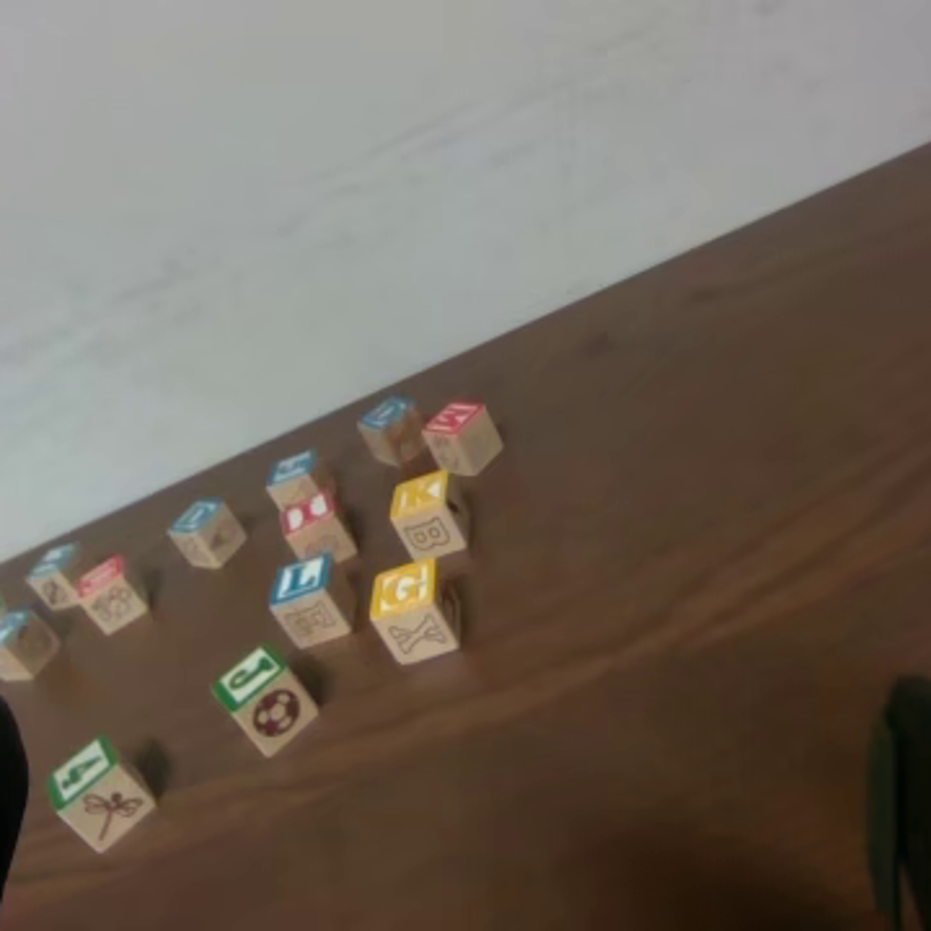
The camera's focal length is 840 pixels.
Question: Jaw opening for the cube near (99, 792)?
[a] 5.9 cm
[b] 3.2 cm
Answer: [b]

